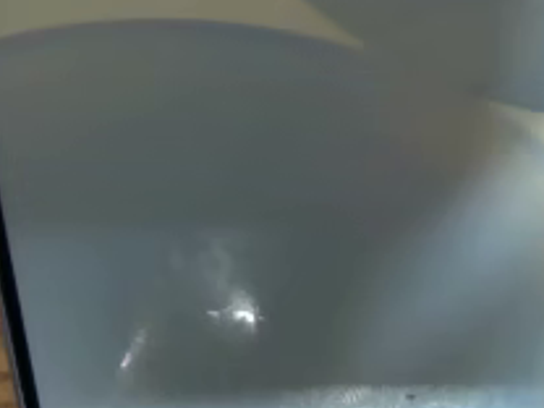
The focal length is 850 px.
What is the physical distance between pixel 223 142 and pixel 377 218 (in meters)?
0.014

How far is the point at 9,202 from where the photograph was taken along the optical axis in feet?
0.241

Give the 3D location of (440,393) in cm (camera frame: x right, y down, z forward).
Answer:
(1.6, 1.8, 7.8)

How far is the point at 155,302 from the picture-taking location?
0.076m

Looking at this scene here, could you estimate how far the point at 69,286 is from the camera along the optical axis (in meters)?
0.076

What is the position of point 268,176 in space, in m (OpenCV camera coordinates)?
(0.000, -0.002, 0.070)

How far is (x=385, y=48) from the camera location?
6.4 cm

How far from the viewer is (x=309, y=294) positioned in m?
0.075

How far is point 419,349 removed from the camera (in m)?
0.076

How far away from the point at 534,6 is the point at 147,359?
0.046 metres

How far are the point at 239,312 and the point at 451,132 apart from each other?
25 mm

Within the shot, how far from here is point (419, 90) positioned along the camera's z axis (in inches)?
2.57

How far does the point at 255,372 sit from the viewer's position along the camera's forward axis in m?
0.079

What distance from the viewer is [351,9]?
63 mm

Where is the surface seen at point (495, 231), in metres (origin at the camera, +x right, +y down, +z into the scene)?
(0.019, 0.002, 0.070)
